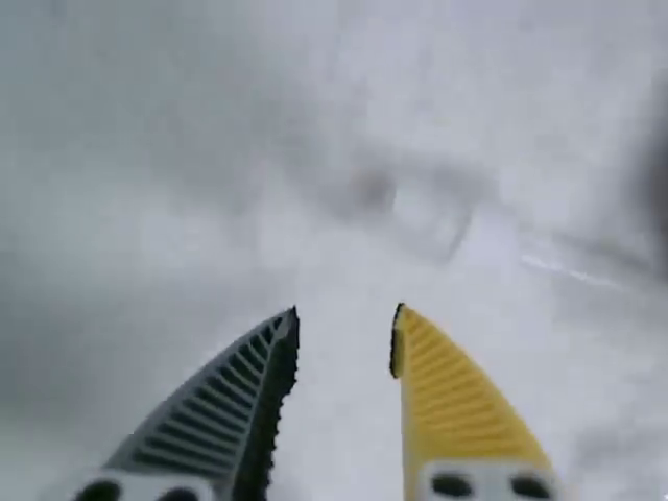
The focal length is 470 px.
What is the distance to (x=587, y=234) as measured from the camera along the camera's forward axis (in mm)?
163

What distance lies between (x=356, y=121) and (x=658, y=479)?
0.614 feet

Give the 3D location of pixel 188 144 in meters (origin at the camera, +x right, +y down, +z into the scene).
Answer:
(-0.047, -0.034, 0.150)

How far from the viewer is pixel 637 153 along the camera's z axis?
0.157m

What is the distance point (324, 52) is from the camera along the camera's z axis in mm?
146

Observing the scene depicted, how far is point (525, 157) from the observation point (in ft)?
0.512

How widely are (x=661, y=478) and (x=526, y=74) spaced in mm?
170

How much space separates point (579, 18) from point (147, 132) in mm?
139

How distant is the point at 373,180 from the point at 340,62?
0.124 feet

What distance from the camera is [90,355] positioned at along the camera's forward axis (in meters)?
0.164

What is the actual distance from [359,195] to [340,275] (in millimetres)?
28

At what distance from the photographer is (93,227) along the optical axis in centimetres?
15.4

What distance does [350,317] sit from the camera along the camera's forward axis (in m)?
0.167

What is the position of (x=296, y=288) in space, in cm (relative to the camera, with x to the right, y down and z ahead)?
(-1.3, 1.2, 16.4)

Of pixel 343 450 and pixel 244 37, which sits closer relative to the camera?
pixel 244 37

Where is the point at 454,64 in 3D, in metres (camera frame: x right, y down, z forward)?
(0.037, -0.059, 0.148)

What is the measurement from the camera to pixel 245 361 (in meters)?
0.107

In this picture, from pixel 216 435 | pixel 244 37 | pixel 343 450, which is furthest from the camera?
pixel 343 450

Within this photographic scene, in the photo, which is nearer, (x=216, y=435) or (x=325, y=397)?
(x=216, y=435)

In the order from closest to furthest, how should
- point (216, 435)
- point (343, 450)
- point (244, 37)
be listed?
point (216, 435), point (244, 37), point (343, 450)

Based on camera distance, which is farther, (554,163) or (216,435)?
(554,163)

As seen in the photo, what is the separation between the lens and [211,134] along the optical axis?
5.89 inches

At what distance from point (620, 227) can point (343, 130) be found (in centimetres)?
10.1
